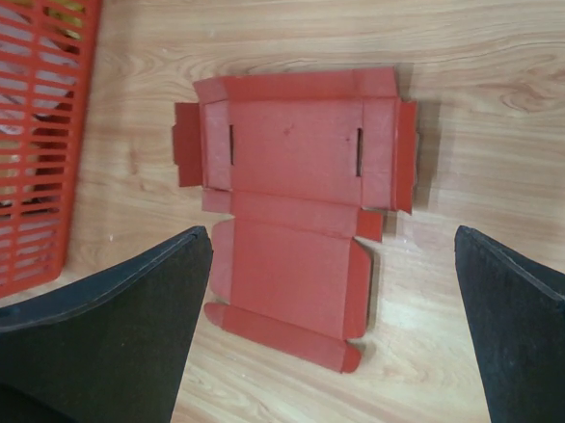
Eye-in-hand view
To center the gripper on the basket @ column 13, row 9, go left or right?
Options: right | left

left

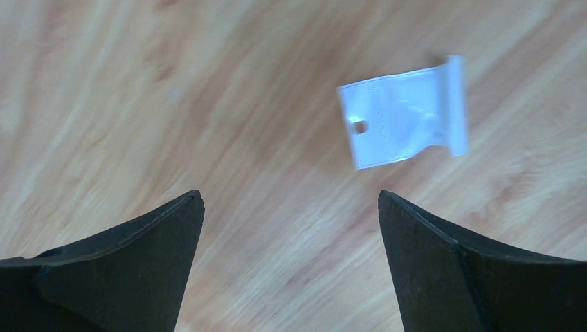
To center the gripper on the small white plastic packet, go left or right?
Options: left | right

right

